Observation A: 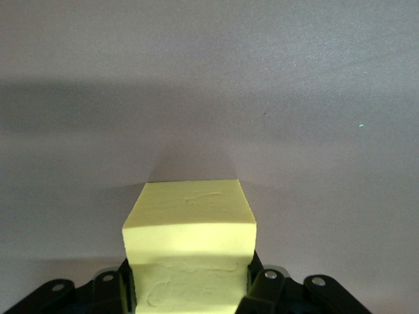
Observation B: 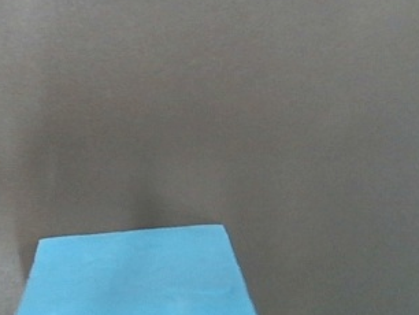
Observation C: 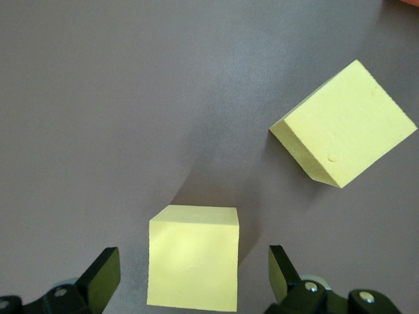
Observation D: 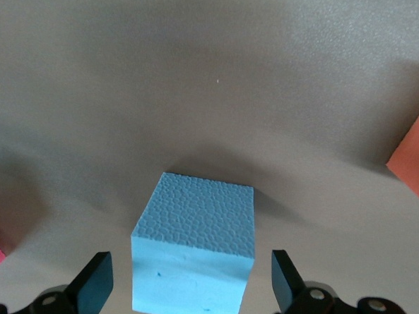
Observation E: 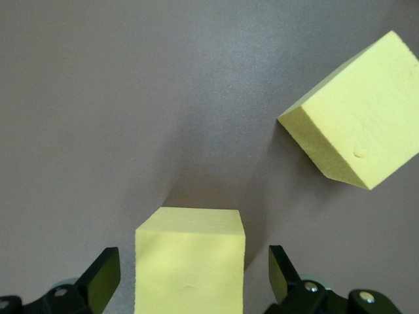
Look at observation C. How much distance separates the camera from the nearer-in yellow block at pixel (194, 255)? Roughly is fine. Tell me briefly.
Estimated at 16 cm.
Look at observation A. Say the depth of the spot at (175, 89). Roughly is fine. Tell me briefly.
About 15 cm from the camera.
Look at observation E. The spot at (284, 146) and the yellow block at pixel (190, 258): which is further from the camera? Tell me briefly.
My answer is the spot at (284, 146).
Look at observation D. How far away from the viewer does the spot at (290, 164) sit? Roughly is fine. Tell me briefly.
Somewhere near 17 cm.
